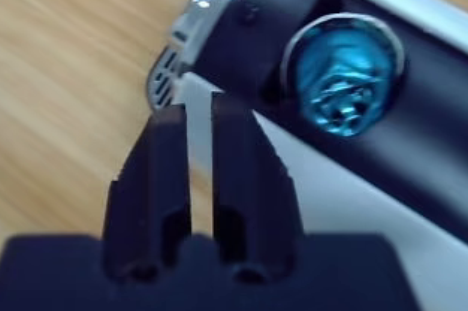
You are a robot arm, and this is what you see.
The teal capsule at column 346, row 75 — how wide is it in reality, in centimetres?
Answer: 3 centimetres
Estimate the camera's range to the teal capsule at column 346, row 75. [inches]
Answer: 5 inches
